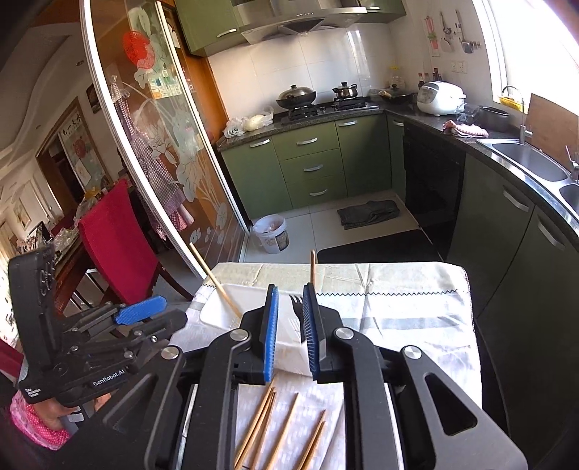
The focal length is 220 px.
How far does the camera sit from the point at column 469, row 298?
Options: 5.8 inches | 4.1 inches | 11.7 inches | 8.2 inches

11.7 inches

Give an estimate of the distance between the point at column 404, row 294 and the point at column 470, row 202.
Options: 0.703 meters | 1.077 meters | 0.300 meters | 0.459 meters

0.703 meters

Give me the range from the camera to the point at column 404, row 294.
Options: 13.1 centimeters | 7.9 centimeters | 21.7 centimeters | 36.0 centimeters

36.0 centimeters

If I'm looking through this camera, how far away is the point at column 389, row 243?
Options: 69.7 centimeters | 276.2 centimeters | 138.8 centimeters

138.8 centimeters

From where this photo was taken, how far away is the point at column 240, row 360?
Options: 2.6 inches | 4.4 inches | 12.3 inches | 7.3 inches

2.6 inches

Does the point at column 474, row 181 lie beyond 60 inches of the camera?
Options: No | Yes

No

